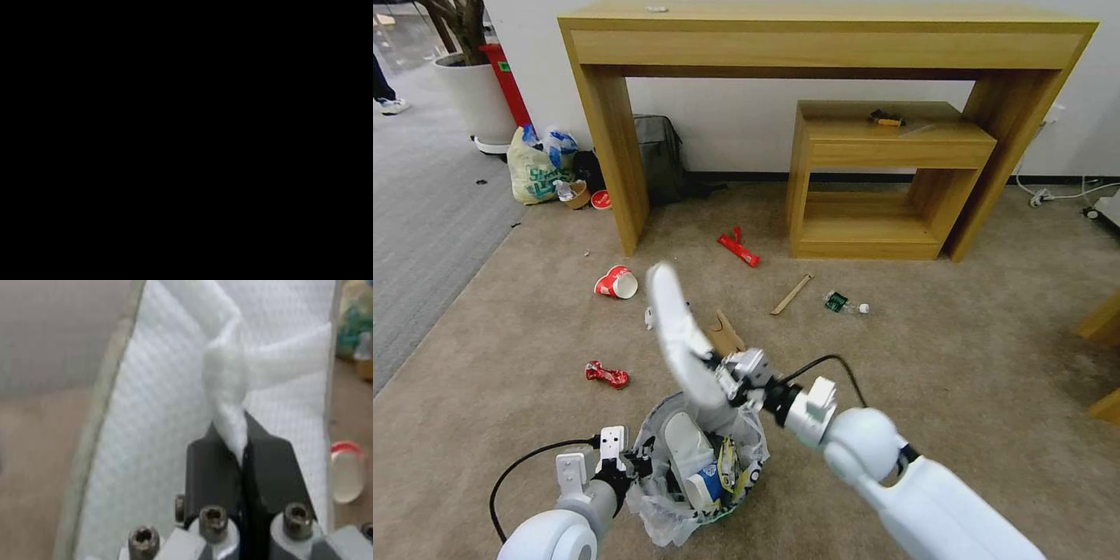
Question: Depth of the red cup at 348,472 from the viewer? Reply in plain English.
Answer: Looks like 29 inches.

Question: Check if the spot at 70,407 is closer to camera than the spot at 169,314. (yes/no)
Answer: no

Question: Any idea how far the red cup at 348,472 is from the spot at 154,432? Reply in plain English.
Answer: approx 28 inches

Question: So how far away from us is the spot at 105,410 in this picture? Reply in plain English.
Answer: Roughly 6 inches.

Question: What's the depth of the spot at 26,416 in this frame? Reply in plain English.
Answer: Approximately 37 inches.

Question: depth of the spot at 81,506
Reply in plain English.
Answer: I'd estimate 6 inches.

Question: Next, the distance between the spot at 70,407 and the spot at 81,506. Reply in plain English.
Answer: Close to 35 inches.

